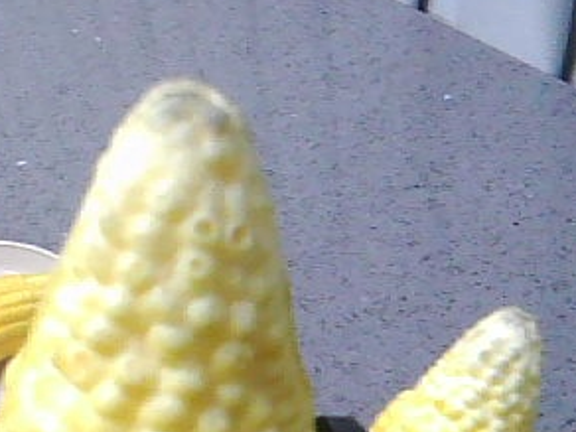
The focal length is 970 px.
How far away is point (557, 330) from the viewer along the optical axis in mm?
508

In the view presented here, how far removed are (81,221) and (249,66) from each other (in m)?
0.636

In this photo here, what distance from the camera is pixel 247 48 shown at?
2.419ft

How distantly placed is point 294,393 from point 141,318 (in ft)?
0.065

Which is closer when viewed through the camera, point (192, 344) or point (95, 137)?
point (192, 344)

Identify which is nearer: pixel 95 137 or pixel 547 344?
pixel 547 344

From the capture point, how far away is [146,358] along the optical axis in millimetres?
90

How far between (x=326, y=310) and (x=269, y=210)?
44.2 centimetres

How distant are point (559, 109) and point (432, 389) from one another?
42.7 cm

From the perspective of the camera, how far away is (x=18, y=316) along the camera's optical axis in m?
0.494

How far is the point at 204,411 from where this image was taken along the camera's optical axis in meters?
0.092

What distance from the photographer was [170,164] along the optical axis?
8.8 cm

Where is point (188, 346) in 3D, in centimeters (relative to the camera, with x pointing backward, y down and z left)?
(-9.0, 1.2, 0.9)

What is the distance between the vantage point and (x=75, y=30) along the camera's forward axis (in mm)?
792

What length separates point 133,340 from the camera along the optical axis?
0.090 m

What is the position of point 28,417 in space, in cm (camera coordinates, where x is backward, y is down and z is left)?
(-9.6, 2.0, 2.6)

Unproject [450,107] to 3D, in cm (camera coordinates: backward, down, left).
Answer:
(-65.3, -7.0, -10.3)

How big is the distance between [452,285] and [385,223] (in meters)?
0.061

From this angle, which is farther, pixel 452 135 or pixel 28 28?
pixel 28 28

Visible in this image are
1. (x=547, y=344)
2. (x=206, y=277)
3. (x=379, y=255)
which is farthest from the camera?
(x=379, y=255)

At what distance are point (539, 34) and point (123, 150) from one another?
59.3 centimetres

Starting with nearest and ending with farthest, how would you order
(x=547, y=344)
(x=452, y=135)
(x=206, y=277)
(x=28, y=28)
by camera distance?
(x=206, y=277), (x=547, y=344), (x=452, y=135), (x=28, y=28)

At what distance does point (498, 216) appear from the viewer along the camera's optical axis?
57.3 centimetres
